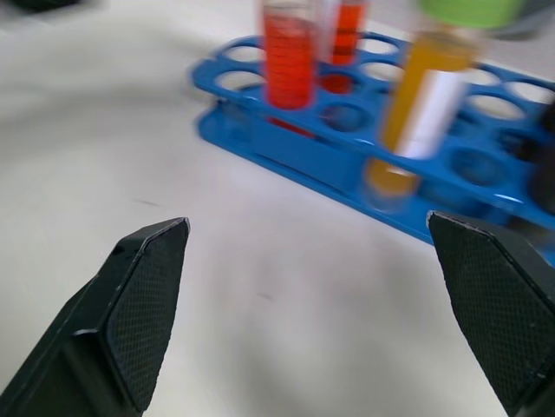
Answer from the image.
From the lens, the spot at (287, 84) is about nineteen centimetres away.
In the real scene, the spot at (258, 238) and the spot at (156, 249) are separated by twelve centimetres, point to point.
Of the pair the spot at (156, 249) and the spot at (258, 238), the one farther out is the spot at (258, 238).
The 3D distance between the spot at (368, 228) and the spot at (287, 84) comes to nine centimetres.
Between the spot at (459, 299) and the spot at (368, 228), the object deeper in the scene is the spot at (368, 228).
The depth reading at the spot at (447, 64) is fourteen centimetres.
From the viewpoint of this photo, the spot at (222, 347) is fifteen centimetres away.
